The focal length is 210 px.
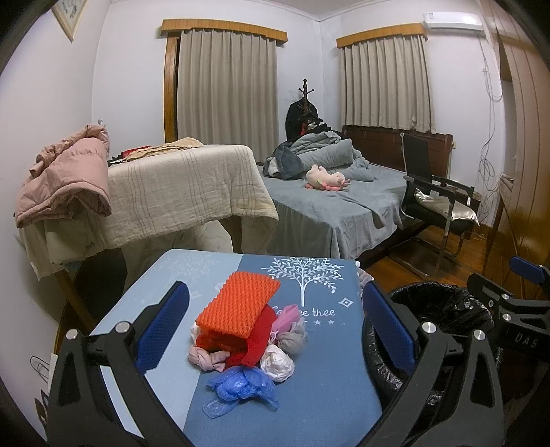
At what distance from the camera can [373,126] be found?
2.57 metres

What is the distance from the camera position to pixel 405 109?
205.0cm

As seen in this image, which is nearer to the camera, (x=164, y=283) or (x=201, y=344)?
(x=201, y=344)

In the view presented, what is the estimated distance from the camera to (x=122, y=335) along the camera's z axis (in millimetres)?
60

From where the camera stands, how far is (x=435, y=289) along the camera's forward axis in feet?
1.31

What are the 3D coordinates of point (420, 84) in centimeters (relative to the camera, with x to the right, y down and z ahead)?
(180.1, -176.1, 172.5)

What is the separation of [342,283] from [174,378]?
0.41 meters

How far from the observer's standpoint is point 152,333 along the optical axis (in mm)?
72

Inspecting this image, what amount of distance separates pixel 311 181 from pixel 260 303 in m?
1.22

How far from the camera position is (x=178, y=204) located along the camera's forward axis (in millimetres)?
694

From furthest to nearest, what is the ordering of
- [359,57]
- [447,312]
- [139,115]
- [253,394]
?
[359,57]
[139,115]
[447,312]
[253,394]

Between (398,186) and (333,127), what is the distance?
2084 mm

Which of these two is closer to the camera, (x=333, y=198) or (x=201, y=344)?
(x=201, y=344)

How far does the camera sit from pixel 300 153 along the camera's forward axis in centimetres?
188.5

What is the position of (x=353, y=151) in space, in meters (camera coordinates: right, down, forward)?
(0.726, -0.699, 1.825)

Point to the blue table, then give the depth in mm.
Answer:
[323,384], 253 mm

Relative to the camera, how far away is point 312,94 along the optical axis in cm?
299.5

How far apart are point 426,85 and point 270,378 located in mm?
3038
